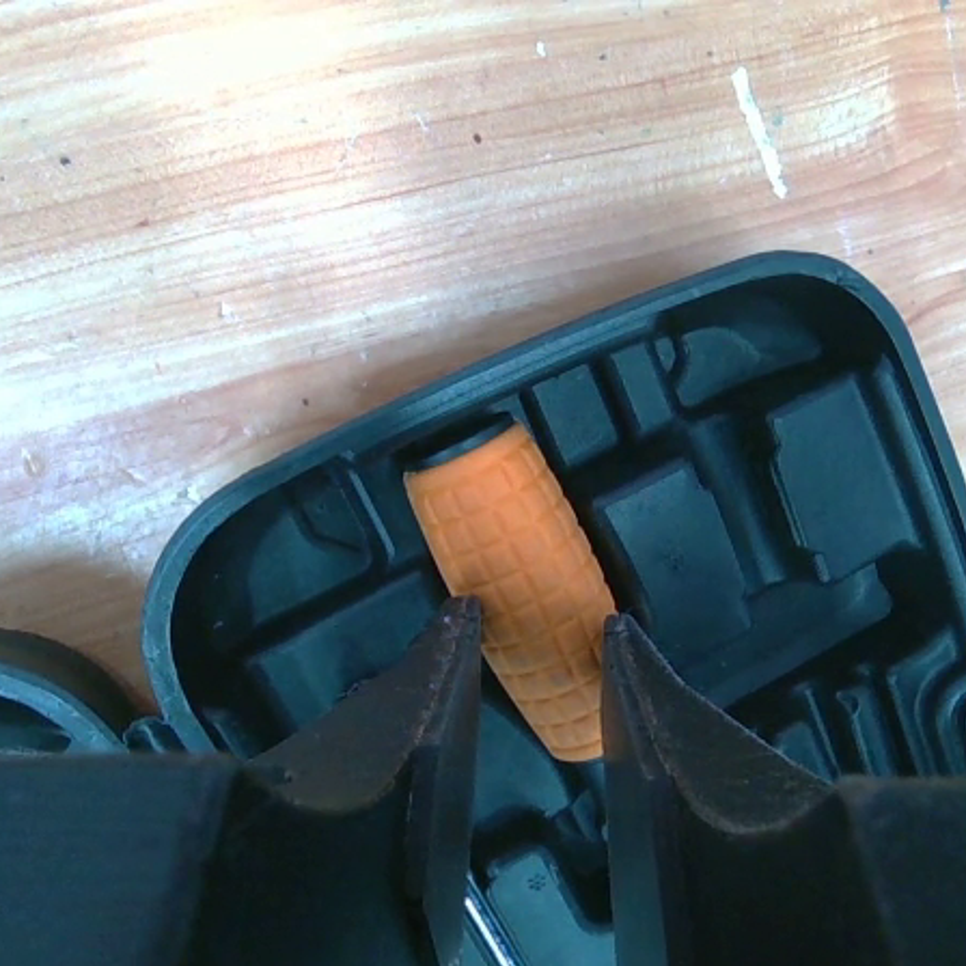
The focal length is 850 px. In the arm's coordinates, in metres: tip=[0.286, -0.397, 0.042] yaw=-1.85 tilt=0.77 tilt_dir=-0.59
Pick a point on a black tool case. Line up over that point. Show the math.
Black tool case: pixel (736, 425)
Spot straight below the gripper: (541, 629)
Gap right in the picture ~ 0.040 m
Gap up in the picture ~ 0.037 m
Picture right, in the arm's axes = (cos(yaw), sin(yaw)) = (cos(-1.85), sin(-1.85)) = (-0.276, -0.961)
Picture up, in the arm's axes = (-sin(yaw), cos(yaw)) = (0.961, -0.276)
Move = gap right * picture right + gap up * picture up = 0.040 * (-0.276, -0.961) + 0.037 * (0.961, -0.276) = (0.025, -0.049) m
New position = tip + move = (0.286, -0.397) + (0.025, -0.049) = (0.311, -0.446) m
Length of the move = sqrt(0.025**2 + (-0.049)**2) = 0.055 m
Lined up already (within 0.02 m)? 0.055 >= 0.02, so no
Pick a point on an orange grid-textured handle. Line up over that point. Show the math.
Orange grid-textured handle: pixel (512, 548)
Spot straight below the gripper: (541, 629)
Gap right in the picture ~ -0.007 m
Gap up in the picture ~ 0.016 m
Picture right, in the arm's axes = (cos(yaw), sin(yaw)) = (cos(-1.85), sin(-1.85)) = (-0.276, -0.961)
Picture up, in the arm's axes = (-sin(yaw), cos(yaw)) = (0.961, -0.276)
Move = gap right * picture right + gap up * picture up = -0.007 * (-0.276, -0.961) + 0.016 * (0.961, -0.276) = (0.017, 0.002) m
New position = tip + move = (0.286, -0.397) + (0.017, 0.002) = (0.303, -0.395) m
Length of the move = sqrt(0.017**2 + 0.002**2) = 0.017 m
Lined up already (within 0.02 m)? 0.017 < 0.02, so yes
